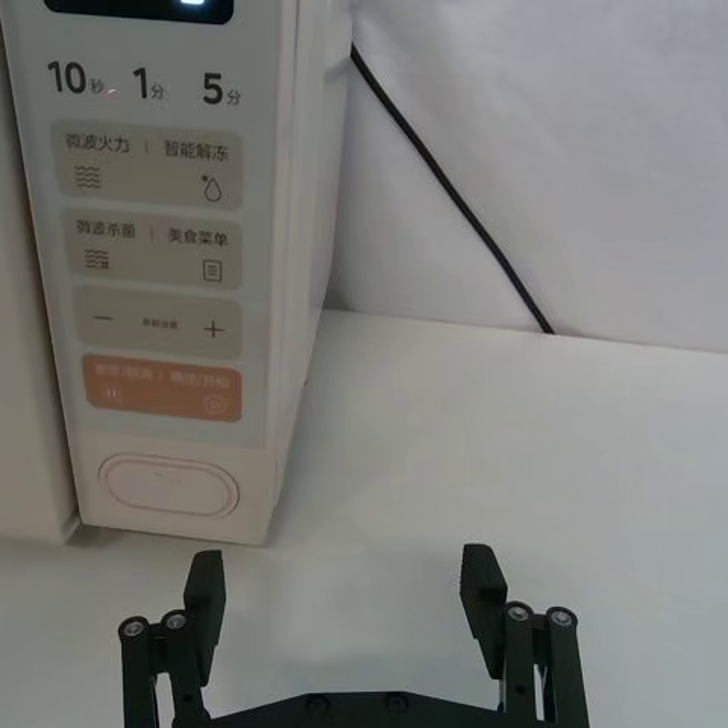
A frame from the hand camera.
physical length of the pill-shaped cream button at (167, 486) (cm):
5.6
